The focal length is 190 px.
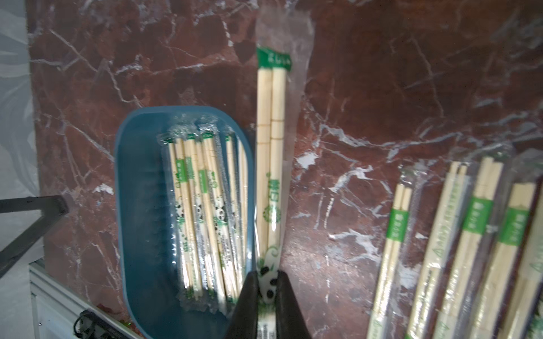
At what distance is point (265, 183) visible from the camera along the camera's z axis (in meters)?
0.07

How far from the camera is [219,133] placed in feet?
0.73

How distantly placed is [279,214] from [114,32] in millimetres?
361

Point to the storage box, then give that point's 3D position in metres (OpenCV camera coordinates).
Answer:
(135, 205), at (-0.153, 0.038, 0.225)

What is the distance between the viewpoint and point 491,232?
15.3 cm

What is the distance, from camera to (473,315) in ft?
0.53

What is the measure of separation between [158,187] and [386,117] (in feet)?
0.88

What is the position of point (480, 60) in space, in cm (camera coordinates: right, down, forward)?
(16.3, -7.8, 14.4)

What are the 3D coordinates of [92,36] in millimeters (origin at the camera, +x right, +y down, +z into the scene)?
(-265, -192, 292)

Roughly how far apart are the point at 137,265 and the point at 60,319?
41.3cm

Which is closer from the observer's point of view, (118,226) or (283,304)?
(283,304)

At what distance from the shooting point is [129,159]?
21.3 cm

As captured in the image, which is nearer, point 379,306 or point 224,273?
point 379,306

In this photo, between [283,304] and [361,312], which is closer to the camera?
[283,304]

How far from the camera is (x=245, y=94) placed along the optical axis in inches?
8.43

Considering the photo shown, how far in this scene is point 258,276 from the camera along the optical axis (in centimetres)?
8.2

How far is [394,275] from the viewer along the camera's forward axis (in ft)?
0.59

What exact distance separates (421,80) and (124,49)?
361 mm
